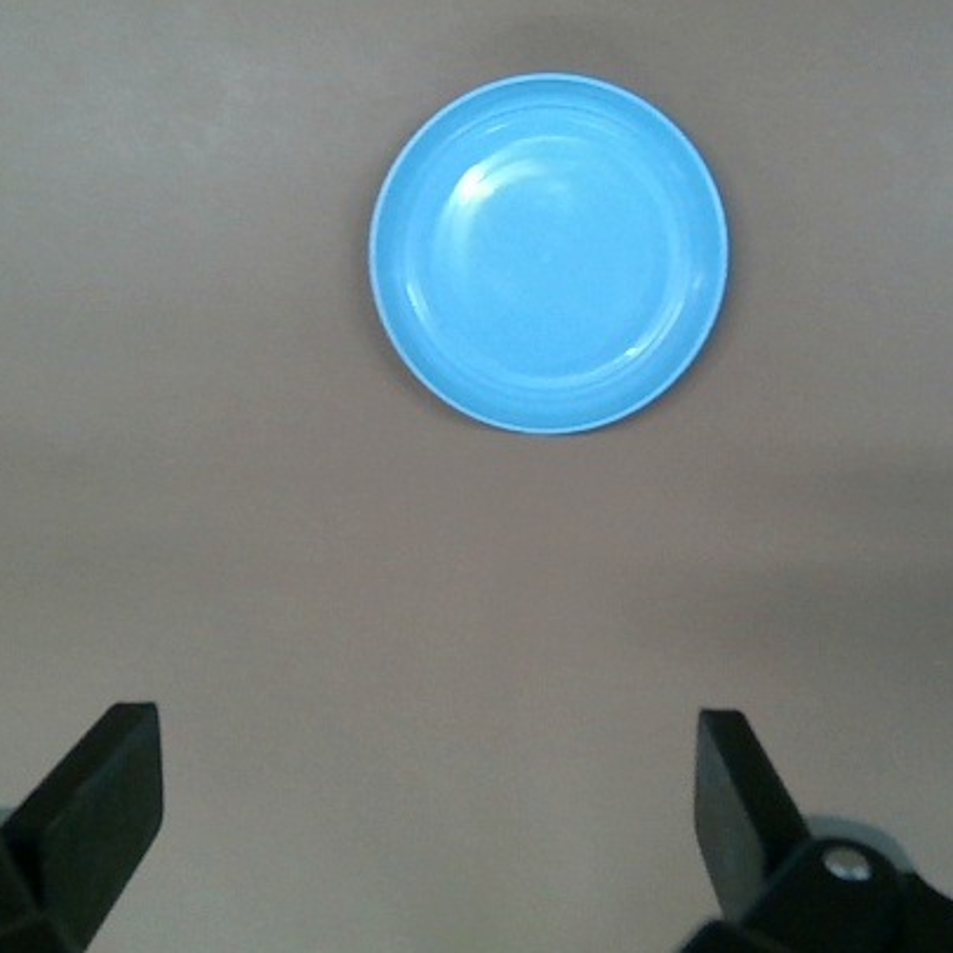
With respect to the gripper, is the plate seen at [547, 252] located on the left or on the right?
right
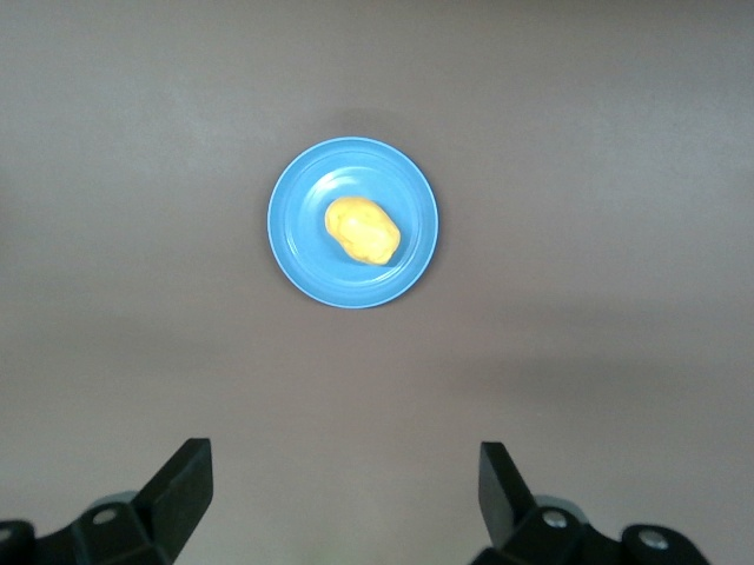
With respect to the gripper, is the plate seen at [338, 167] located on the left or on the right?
left
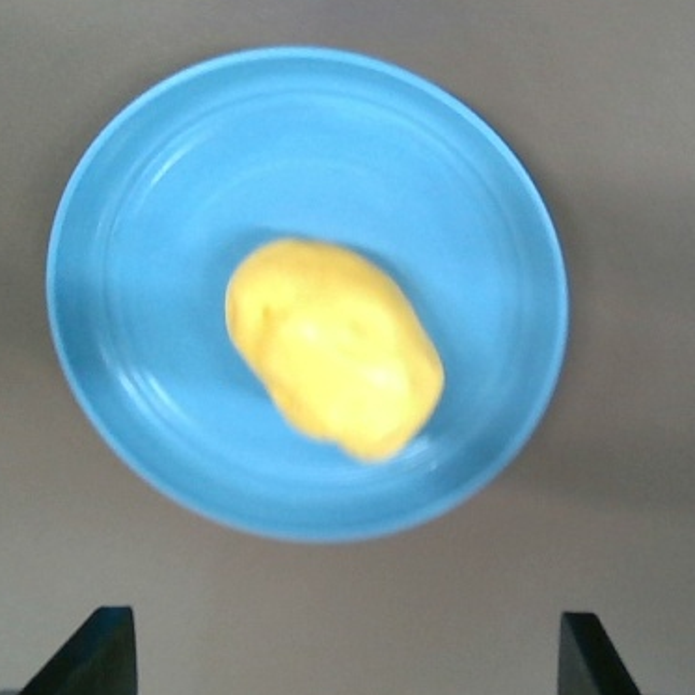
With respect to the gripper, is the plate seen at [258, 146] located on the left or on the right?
left
